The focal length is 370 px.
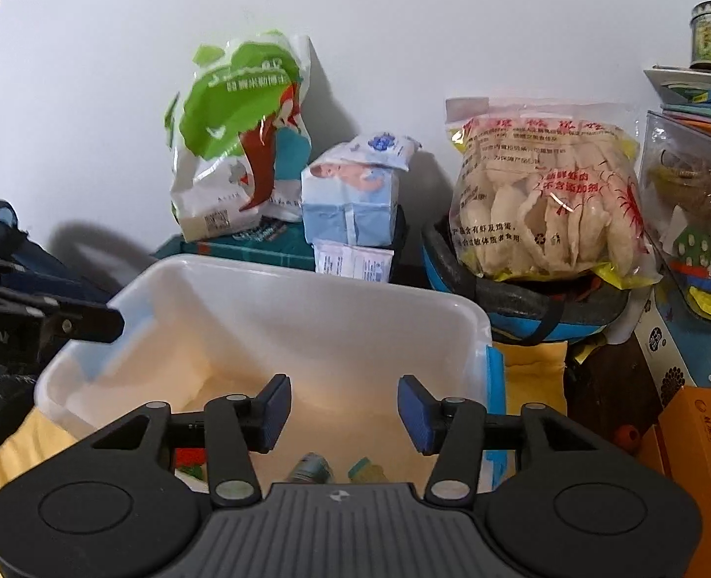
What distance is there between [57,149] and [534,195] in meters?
1.031

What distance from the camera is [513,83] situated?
1.322ft

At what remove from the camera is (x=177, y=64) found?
499mm

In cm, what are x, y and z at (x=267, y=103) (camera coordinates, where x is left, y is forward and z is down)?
(10.5, 39.2, -22.4)

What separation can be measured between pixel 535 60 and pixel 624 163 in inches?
7.45

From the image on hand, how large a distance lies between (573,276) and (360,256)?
22.8 centimetres

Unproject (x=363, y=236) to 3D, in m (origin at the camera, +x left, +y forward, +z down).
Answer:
(-0.009, 0.408, -0.059)

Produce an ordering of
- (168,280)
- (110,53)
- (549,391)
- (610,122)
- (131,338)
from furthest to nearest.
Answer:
1. (110,53)
2. (610,122)
3. (549,391)
4. (168,280)
5. (131,338)

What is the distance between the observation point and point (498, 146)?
375 mm

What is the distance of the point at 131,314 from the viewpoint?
0.830 feet

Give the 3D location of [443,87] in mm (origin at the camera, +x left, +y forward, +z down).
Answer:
(-121, 436, -274)

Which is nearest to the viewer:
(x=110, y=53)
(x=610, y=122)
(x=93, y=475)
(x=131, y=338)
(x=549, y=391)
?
(x=93, y=475)

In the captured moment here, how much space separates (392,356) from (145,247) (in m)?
0.729

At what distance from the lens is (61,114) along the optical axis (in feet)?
1.948

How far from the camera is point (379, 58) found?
1.430 ft

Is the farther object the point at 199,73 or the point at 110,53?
the point at 110,53

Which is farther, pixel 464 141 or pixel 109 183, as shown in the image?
pixel 109 183

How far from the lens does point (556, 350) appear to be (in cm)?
32.4

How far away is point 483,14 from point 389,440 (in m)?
0.518

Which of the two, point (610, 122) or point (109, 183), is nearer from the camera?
point (610, 122)

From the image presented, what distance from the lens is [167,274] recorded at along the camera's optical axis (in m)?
0.287

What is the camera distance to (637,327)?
0.433 m

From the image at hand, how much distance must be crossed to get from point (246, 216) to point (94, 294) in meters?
0.426
